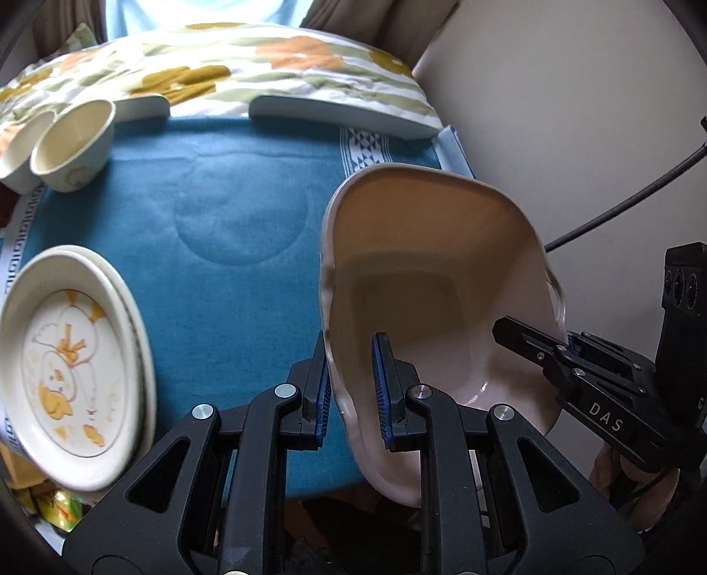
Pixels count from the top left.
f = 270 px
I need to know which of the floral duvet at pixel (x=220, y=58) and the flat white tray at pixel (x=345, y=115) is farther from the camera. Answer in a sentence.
That would be the floral duvet.

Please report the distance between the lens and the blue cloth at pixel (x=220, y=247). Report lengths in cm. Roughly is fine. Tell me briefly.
Somewhere near 22 cm.

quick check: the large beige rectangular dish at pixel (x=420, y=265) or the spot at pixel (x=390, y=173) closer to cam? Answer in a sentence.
The spot at pixel (x=390, y=173) is closer to the camera.

